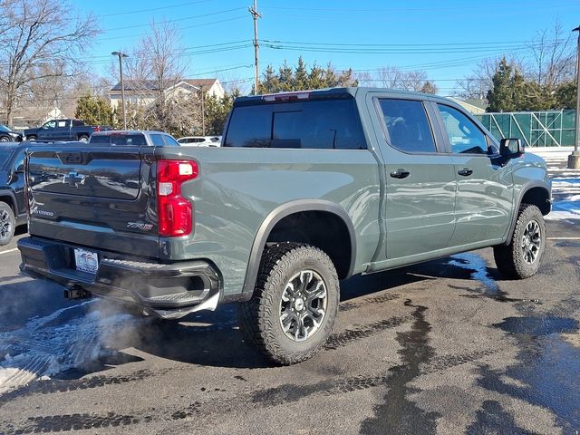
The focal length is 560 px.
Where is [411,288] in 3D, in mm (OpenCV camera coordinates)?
(1362, 795, 6223)

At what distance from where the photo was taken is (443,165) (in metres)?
5.14

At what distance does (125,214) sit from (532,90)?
51.2 metres

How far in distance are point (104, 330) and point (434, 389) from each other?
2.79m

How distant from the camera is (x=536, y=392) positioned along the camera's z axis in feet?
11.9

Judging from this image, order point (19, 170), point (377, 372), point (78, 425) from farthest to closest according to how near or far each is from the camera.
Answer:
point (19, 170), point (377, 372), point (78, 425)

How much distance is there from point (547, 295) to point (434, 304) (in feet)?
4.20

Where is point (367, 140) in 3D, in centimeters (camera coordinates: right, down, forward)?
(64, -63, 459)

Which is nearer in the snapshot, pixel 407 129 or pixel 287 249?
pixel 287 249

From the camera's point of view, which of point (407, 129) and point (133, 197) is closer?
point (133, 197)

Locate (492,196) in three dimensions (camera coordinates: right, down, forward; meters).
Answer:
(2.08, -0.22, 5.73)

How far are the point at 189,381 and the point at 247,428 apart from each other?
796 mm

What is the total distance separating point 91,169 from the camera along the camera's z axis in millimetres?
3752

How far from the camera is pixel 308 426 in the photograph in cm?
323

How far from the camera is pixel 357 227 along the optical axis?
172 inches

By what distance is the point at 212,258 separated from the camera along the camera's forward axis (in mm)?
3502

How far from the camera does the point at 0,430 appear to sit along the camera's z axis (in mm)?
3201

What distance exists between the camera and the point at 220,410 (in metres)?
3.42

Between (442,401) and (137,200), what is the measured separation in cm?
229

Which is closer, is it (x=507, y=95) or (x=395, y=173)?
(x=395, y=173)

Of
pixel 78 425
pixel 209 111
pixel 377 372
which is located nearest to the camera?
pixel 78 425

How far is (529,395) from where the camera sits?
358 centimetres

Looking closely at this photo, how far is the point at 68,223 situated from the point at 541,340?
151 inches
